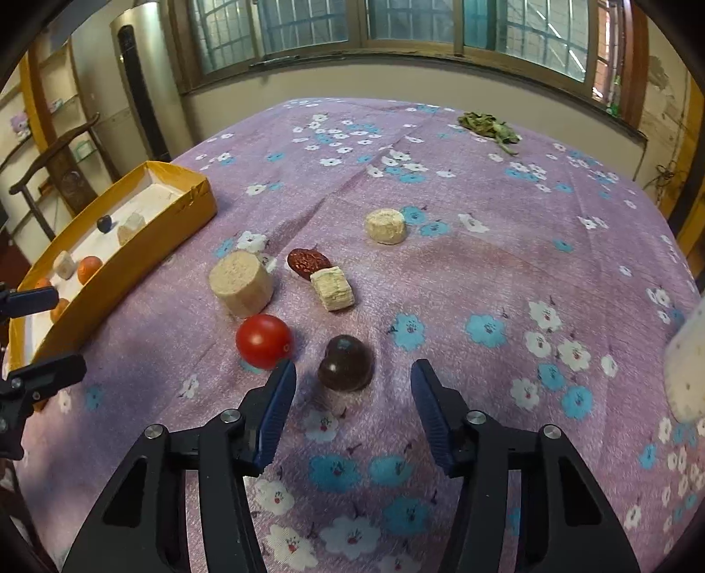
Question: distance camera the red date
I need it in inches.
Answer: 6.7

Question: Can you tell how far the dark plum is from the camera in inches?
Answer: 4.8

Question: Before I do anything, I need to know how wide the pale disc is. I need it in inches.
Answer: 1.2

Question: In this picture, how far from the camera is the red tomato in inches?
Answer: 5.0

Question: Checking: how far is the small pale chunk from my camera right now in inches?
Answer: 5.8

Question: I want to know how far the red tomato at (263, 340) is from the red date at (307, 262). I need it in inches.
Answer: 2.5

